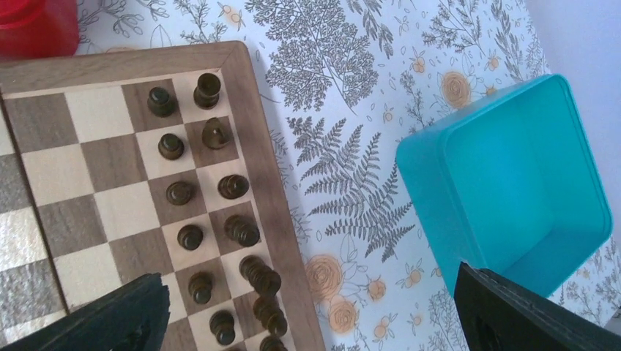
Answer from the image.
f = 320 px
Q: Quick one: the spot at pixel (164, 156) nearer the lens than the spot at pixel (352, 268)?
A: Yes.
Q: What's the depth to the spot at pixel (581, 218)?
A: Around 0.347 m.
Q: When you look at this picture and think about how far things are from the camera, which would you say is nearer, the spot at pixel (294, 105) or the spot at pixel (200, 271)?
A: The spot at pixel (200, 271).
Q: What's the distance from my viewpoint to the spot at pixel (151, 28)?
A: Around 0.225 m.
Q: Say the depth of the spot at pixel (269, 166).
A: Around 0.228 m.
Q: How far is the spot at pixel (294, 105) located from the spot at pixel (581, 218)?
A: Around 0.343 m.
